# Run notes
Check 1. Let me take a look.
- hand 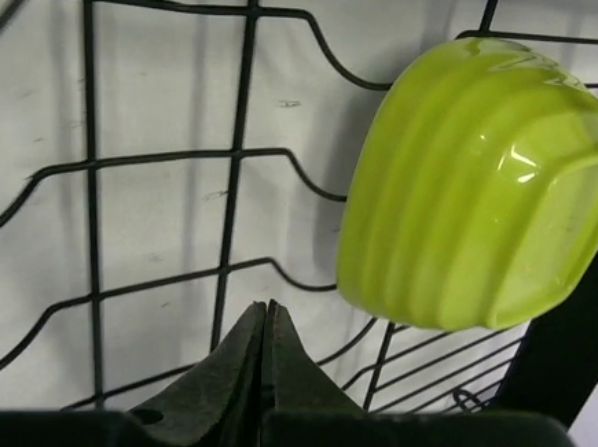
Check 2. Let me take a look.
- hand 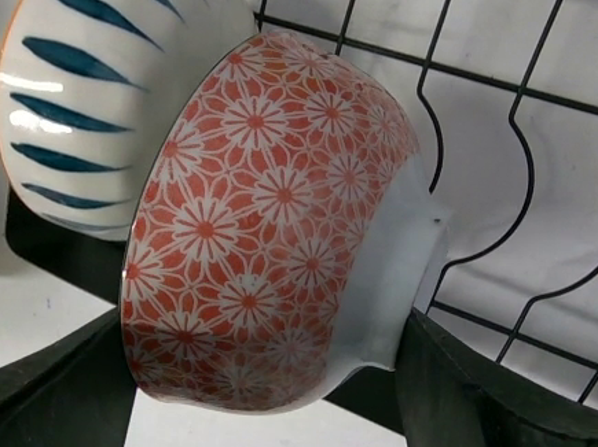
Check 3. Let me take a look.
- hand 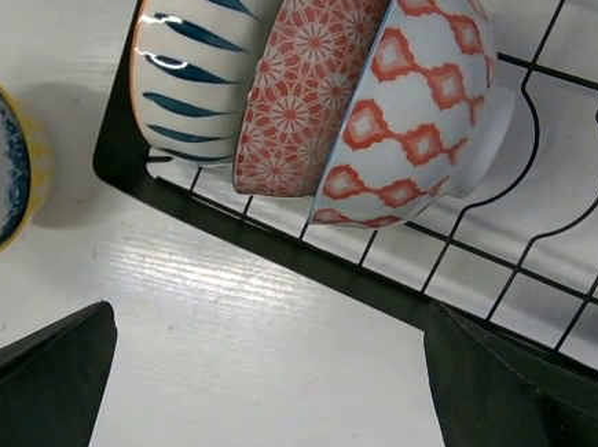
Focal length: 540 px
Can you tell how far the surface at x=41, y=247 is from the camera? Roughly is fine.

0.38 m

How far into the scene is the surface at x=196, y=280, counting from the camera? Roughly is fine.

0.35 m

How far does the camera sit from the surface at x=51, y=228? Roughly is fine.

0.38 m

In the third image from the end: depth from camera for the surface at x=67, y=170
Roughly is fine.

0.14 m

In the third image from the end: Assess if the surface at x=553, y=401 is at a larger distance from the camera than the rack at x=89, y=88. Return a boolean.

true

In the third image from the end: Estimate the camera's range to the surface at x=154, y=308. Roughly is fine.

0.18 m

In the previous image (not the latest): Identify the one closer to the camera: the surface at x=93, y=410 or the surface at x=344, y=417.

the surface at x=93, y=410

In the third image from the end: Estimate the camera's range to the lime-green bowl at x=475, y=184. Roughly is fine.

0.15 m

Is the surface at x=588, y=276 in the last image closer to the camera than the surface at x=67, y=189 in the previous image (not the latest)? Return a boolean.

false

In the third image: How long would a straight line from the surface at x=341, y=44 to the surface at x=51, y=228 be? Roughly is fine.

0.27 m

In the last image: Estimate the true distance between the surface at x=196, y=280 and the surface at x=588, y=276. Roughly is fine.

0.23 m

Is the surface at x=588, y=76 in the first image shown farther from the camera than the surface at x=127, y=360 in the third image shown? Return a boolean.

false

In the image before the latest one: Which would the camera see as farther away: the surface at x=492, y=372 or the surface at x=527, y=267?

the surface at x=527, y=267

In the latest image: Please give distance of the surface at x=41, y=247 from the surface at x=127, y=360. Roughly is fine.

0.10 m

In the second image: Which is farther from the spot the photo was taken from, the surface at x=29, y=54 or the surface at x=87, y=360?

the surface at x=29, y=54

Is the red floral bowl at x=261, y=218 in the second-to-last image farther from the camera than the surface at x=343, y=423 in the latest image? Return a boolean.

false

